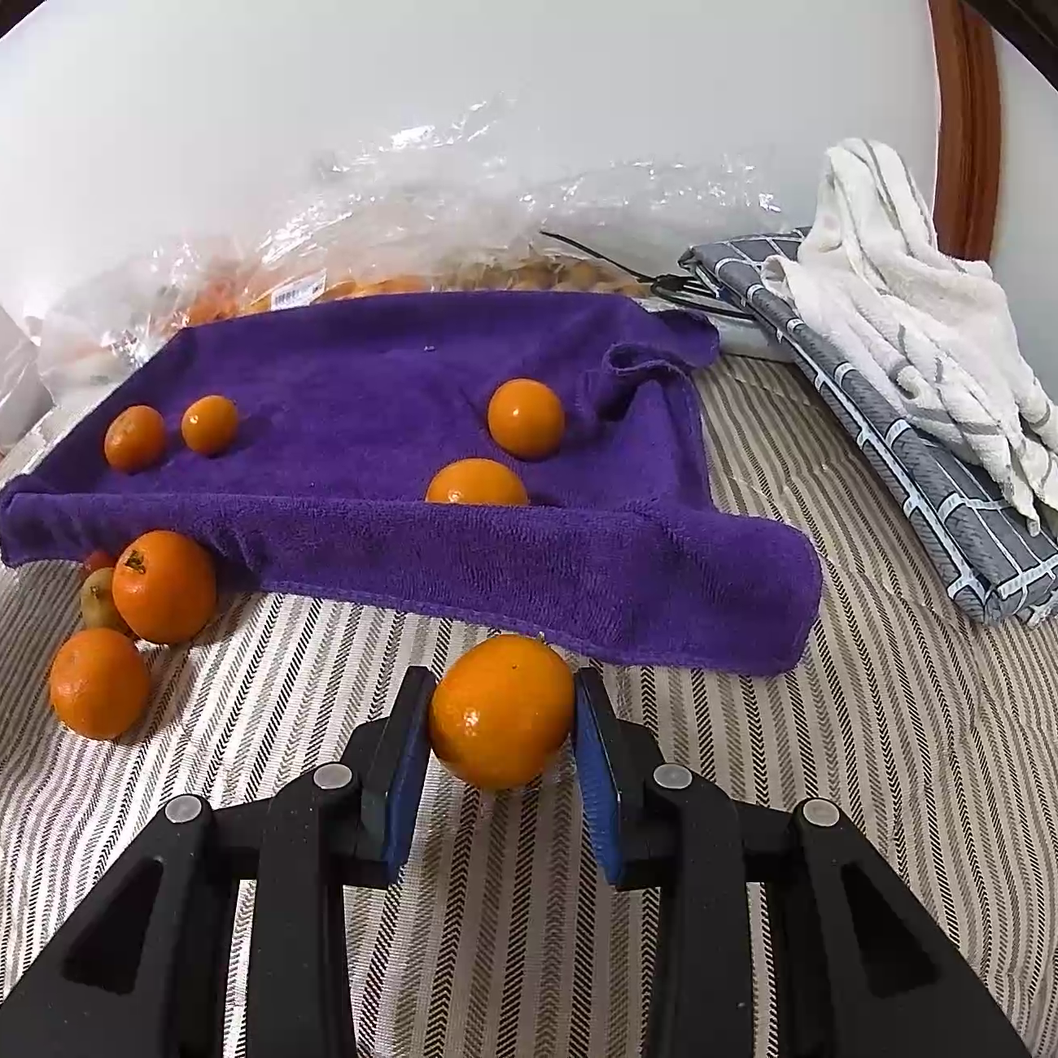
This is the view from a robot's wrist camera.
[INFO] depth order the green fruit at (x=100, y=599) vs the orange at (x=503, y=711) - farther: green fruit
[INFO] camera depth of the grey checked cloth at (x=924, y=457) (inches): 6.1
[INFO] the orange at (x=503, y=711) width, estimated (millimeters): 30
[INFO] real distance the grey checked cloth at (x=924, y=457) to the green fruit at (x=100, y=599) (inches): 13.4
